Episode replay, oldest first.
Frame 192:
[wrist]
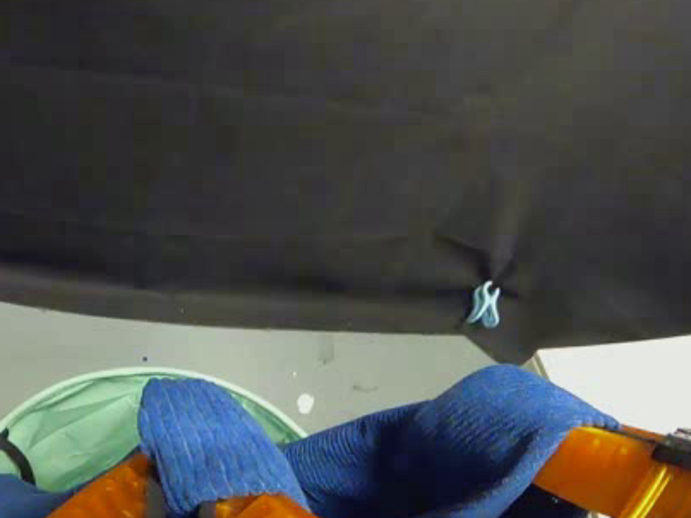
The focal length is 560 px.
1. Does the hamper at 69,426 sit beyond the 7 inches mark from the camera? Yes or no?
yes
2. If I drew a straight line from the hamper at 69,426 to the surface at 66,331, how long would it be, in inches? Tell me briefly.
About 22.3 inches.
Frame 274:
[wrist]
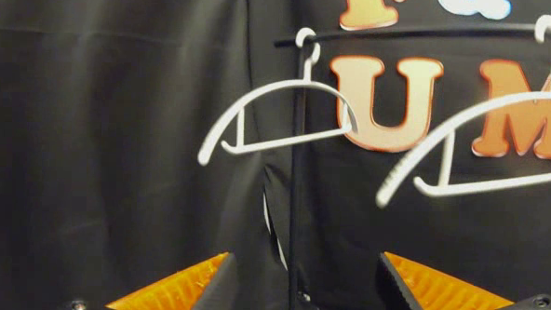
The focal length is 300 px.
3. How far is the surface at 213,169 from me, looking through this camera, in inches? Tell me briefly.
Close to 33.6 inches.
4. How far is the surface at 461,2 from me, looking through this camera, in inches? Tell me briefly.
Maybe 21.1 inches.
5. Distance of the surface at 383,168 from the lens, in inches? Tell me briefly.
That's 32.3 inches.
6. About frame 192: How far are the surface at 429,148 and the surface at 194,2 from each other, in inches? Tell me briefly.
Approximately 17.6 inches.
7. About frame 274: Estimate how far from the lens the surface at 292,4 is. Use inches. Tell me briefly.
30.2 inches.
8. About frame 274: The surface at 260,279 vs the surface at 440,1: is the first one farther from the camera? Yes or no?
yes
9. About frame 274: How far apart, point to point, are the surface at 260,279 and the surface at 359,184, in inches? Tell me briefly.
roughly 21.2 inches
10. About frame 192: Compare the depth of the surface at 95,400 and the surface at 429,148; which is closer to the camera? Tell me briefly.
The closer one is the surface at 95,400.
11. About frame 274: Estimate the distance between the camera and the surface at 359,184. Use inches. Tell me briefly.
About 34.6 inches.
